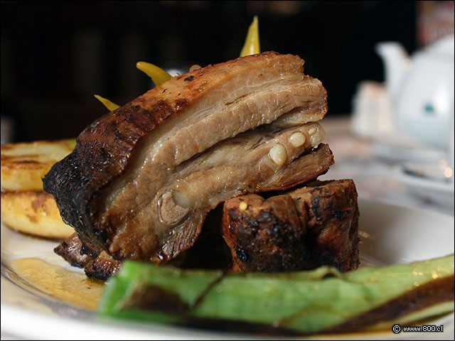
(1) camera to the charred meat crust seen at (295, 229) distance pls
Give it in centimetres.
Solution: 33.8 cm
